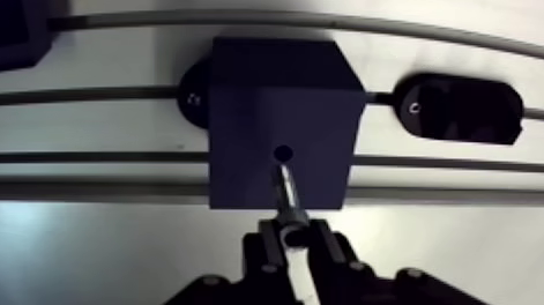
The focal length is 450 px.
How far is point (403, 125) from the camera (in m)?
0.27
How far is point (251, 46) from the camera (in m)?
0.24
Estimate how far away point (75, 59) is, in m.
0.26
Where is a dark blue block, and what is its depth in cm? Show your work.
Pixel: (285, 87)
Edge pixels: (209, 123), (358, 123)
Size in the image = 358 - 209 = 149 px
Physical size ≈ 7.3 cm
Distance from the camera = focal length · physical size / size in the image = 450 · 7.3 / 149 = 22.0 cm
